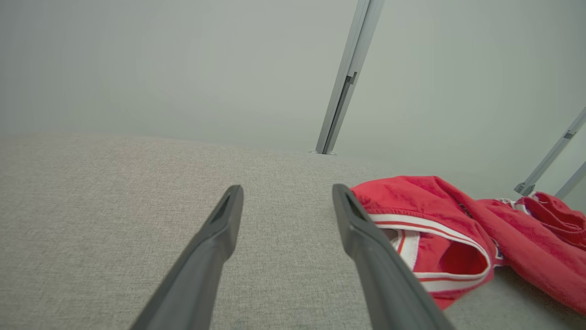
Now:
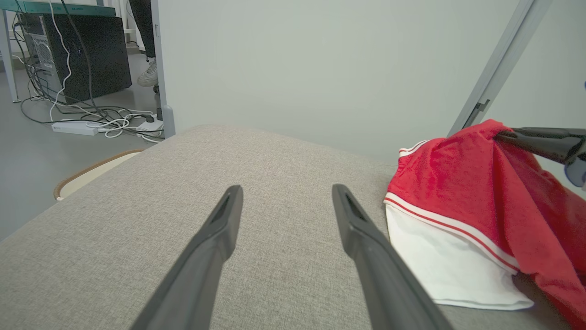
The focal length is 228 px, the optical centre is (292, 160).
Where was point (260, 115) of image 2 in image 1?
[115, 112]
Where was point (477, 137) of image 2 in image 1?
moved
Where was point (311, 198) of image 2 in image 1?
[131, 223]
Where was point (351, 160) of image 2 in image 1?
[214, 155]
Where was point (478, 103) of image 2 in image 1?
[347, 77]
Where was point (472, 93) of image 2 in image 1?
[340, 67]
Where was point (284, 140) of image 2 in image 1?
[125, 142]
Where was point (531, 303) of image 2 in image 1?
hidden
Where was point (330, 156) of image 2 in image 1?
[185, 154]
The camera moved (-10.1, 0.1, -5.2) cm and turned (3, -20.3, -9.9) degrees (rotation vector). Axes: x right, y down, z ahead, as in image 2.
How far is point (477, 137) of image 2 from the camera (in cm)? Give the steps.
Same point in image 1: it moved, so can't triangulate
Depth by eye ~ 26.2 cm
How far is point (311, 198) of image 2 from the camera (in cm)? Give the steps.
Same point in image 1: (131, 223)
Lens distortion: small
Without the rotation = (131, 223) rotated by (-3, 20.3, 9.9) degrees = (222, 207)
Disparity in x = 222 - 311 = -89 px
Pixels from centre = 222 - 292 = -70 px
Depth = (focal length * move right - pixels from centre * move ahead) / disparity = (228 * (-10.1) - (-70) * (-5.2)) / (-89) = (-2302.8 - 364) / (-89) = -2666.8 / (-89) = 30.0 cm
